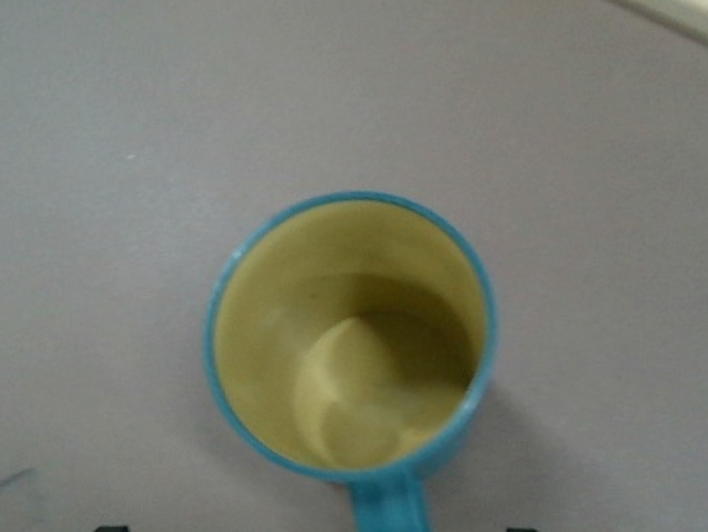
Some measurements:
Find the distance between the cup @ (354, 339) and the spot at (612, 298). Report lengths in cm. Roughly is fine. 11 centimetres.
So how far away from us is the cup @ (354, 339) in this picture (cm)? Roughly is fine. 27 centimetres.
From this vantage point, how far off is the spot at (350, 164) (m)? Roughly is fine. 0.31 metres.
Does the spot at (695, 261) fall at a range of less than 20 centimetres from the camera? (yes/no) No.
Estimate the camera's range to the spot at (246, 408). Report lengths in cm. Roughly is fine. 19 centimetres.
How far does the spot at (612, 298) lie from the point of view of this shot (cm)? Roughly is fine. 27 centimetres.
